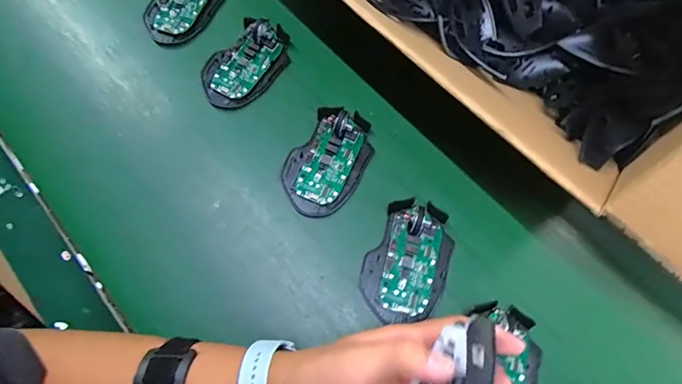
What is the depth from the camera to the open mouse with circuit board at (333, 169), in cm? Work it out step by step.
Opposite edges: (360, 114), (297, 211)
Physical span parallel to the image plane ≈ 11.5 cm
Span in pixels = √((360 − 297)² + (211 − 114)²) = 116 px
Focal length ≈ 420 px
Distance from the camera = focal length × physical span ÷ span in pixels = 420 × 11.5 ÷ 116 = 41.6 cm
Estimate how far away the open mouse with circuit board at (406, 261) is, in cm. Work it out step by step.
Opposite edges: (414, 197), (383, 323)
Physical span parallel to the image plane ≈ 11.7 cm
Span in pixels = √((414 − 383)² + (323 − 197)²) = 130 px
Distance from the camera = focal length × physical span ÷ span in pixels = 420 × 11.7 ÷ 130 = 37.8 cm
